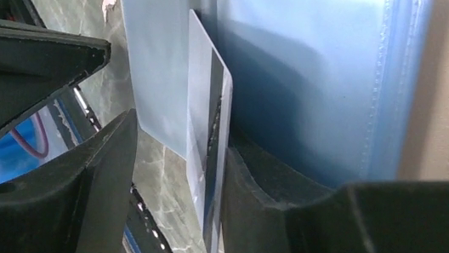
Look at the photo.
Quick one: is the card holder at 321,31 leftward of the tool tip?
no

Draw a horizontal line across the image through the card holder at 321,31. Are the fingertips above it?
no

